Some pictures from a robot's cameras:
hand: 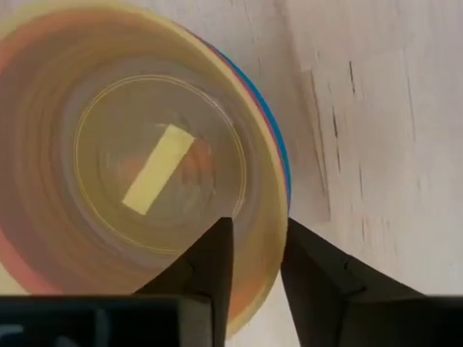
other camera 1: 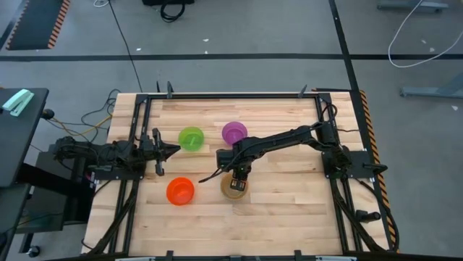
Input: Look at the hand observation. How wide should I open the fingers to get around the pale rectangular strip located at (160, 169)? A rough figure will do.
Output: 13 millimeters
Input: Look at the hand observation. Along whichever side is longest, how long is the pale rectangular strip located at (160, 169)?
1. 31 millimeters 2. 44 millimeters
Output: 2
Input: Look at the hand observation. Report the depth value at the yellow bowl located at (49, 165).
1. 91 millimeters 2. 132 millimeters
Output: 2
